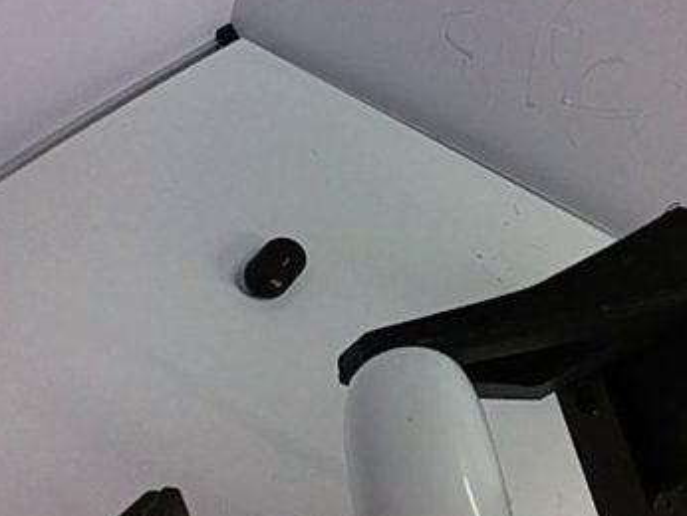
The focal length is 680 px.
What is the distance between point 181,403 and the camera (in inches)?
18.79

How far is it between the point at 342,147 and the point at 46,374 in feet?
1.36

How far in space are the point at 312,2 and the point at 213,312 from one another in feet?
1.52

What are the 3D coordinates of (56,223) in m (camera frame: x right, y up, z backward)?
(-0.252, 0.026, -0.558)

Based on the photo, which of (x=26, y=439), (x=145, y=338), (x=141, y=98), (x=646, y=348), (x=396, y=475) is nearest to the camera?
(x=396, y=475)

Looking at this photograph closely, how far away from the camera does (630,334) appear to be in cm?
13.4

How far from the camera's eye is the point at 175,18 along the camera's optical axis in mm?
758

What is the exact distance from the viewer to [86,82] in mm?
669

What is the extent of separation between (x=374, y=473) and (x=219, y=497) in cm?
37.3

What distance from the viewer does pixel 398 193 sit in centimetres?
71.7

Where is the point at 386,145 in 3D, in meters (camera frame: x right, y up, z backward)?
(0.049, 0.130, -0.776)

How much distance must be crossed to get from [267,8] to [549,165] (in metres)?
0.42

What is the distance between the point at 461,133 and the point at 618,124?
0.20m

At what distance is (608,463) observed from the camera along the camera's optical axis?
0.16m

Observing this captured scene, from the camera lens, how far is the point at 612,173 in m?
0.78

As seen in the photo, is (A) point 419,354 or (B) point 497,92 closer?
(A) point 419,354

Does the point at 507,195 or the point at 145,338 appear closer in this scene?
the point at 145,338

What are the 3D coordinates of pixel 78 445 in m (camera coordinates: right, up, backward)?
(-0.182, -0.130, -0.430)

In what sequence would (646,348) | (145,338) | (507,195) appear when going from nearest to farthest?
(646,348) → (145,338) → (507,195)

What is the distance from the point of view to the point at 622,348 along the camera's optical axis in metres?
0.14

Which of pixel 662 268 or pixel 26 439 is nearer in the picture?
pixel 662 268

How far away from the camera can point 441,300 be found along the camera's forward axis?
624 millimetres

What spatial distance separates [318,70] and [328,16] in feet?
0.26
